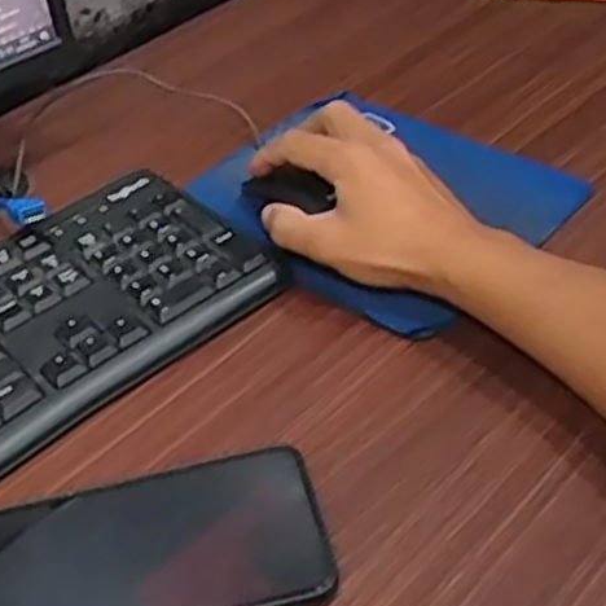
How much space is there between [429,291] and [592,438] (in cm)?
10.9

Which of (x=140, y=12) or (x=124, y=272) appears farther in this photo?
(x=140, y=12)

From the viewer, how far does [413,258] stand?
0.498 meters

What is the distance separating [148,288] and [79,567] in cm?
16.7

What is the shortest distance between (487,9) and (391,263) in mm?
405

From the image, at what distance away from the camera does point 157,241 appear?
0.560m

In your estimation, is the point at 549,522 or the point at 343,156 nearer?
the point at 549,522

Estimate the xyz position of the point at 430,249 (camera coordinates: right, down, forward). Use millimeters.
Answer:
(63, -28, 495)

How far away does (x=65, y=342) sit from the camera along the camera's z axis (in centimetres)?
50.7

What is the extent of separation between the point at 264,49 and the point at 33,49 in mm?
228

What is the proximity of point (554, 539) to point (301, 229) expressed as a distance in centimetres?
20.4

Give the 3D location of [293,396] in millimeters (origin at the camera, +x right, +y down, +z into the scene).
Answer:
(-5, 46, 487)

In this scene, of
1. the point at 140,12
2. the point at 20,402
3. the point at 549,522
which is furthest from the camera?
the point at 140,12

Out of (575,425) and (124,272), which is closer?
(575,425)

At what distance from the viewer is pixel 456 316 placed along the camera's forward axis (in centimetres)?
51.1

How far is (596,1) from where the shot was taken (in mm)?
801

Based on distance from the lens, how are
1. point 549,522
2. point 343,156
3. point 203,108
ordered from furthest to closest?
point 203,108, point 343,156, point 549,522

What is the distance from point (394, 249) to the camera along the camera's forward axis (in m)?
0.504

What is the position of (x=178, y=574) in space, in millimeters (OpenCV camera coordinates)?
(-52, 112, 410)

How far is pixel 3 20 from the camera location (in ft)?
1.937

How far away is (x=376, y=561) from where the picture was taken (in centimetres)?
41.8

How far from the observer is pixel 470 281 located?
0.482m

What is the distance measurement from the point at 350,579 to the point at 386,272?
0.163m
